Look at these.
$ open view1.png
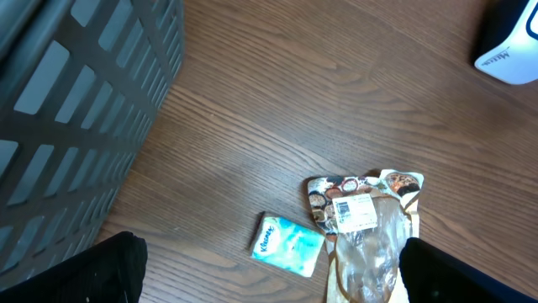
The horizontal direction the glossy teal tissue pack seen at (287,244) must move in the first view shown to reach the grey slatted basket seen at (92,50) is left.
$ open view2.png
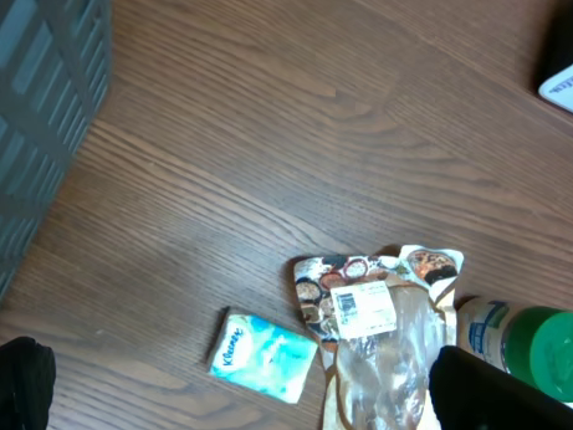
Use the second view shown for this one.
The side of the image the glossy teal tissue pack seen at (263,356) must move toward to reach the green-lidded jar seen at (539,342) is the right.
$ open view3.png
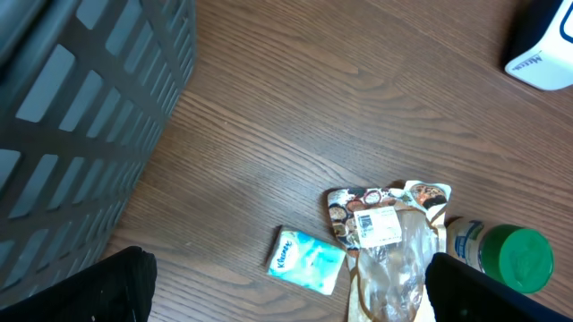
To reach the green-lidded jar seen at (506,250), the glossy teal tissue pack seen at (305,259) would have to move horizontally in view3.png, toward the right.
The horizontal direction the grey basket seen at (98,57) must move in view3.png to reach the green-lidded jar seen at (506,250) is right.
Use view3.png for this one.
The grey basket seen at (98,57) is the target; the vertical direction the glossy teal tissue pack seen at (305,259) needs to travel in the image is up.
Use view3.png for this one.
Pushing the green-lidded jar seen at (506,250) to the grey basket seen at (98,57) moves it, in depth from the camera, closer
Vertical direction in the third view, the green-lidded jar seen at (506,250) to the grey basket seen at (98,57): up.
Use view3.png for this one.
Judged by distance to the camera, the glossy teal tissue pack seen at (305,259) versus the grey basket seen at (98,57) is farther.
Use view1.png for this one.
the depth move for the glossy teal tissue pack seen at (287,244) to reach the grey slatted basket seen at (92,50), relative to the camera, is closer
